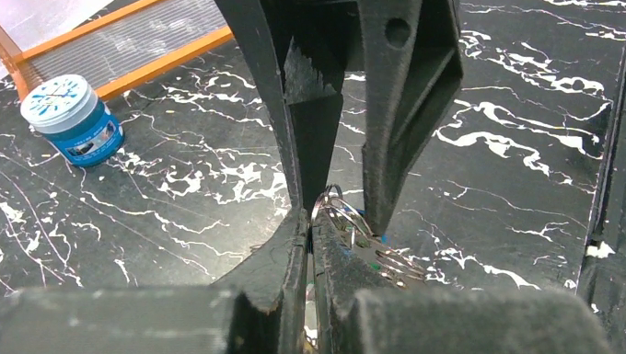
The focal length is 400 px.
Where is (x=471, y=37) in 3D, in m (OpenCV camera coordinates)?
(0.182, -0.160, 0.448)

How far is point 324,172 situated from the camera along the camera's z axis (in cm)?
18.6

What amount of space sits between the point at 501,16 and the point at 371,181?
16.75 inches

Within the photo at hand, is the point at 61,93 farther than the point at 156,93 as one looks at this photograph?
No

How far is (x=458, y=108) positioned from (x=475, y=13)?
0.171m

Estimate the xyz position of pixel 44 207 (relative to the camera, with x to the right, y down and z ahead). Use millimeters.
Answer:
(-259, 29, 384)

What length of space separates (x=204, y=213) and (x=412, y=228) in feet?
0.584

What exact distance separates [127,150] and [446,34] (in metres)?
0.365

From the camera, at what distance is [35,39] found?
1.867ft

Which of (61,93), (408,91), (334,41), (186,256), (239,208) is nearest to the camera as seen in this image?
(408,91)

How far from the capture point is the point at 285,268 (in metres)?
0.088

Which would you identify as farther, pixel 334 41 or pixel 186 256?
pixel 186 256

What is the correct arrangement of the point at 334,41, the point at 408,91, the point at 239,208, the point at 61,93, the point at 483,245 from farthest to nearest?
the point at 61,93 > the point at 239,208 > the point at 483,245 > the point at 334,41 > the point at 408,91

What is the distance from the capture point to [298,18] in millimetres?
155

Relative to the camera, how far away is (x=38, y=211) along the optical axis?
15.07 inches

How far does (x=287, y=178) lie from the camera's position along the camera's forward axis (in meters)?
0.168

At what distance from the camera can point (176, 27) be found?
1.790 feet

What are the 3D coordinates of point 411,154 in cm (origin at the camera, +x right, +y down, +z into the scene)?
(4.0, -0.9, 16.0)

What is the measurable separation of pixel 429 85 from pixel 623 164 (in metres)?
0.276

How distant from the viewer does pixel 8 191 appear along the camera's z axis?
404 mm

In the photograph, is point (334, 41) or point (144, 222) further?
point (144, 222)

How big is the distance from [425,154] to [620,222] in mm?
154

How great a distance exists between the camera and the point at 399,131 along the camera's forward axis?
0.138 metres
